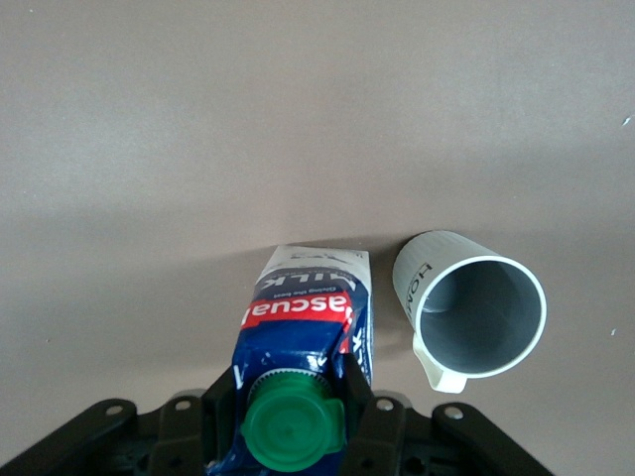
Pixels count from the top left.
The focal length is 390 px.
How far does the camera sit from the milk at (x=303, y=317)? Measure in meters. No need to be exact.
0.15
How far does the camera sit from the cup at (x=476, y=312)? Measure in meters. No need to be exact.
0.31
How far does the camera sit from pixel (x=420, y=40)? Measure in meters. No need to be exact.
0.29
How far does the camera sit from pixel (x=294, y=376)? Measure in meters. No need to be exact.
0.14
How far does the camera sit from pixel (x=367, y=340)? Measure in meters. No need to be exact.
0.19
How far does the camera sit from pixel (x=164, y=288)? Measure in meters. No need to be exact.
0.34
